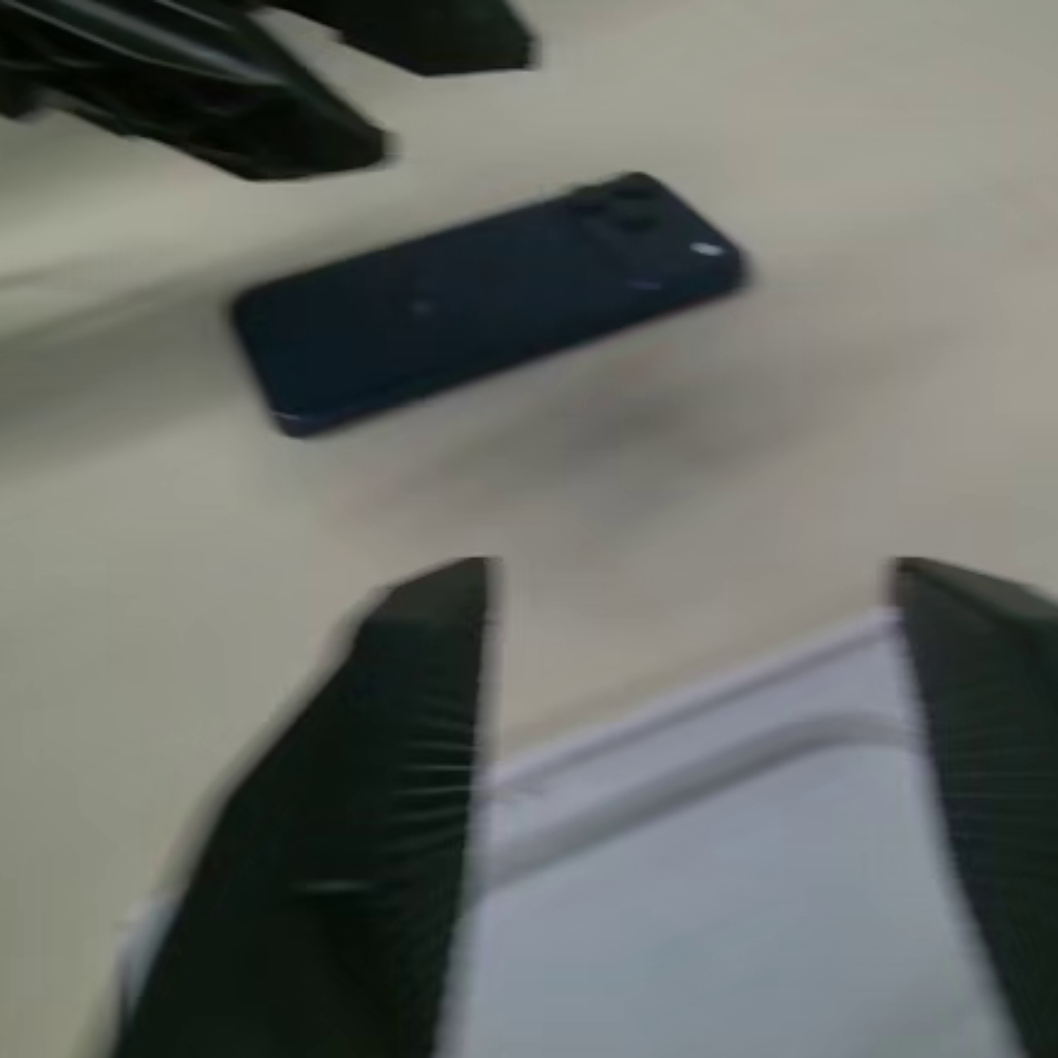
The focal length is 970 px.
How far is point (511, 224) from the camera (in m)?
0.32
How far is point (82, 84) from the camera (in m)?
0.17
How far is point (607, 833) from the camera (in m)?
0.18
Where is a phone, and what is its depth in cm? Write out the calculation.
Pixel: (352, 339)
Endpoints: (253, 370), (706, 223)
Apparent size = √((706 - 253)² + (370 - 223)²) = 476 px
True size ≈ 14.7 cm
Depth = focal length · true size / apparent size = 970 · 14.7 / 476 = 30.0 cm
